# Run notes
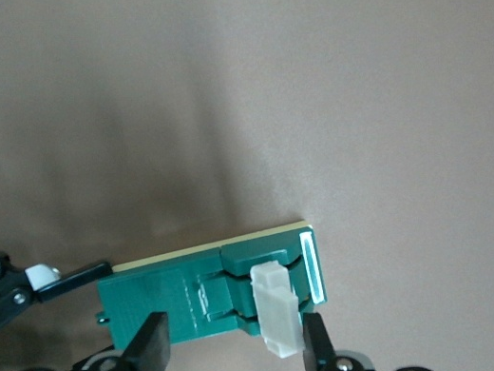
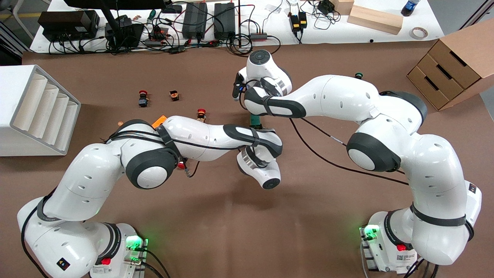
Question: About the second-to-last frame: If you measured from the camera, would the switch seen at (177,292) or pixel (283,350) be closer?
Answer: pixel (283,350)

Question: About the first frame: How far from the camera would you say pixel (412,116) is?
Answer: 8.9 in

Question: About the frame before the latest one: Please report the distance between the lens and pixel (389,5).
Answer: 8.7 in

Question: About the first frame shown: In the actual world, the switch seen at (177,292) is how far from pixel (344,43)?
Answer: 6.8 in

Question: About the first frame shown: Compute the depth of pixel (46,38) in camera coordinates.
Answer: 8.3 in

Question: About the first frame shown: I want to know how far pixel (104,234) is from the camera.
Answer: 8.6 in

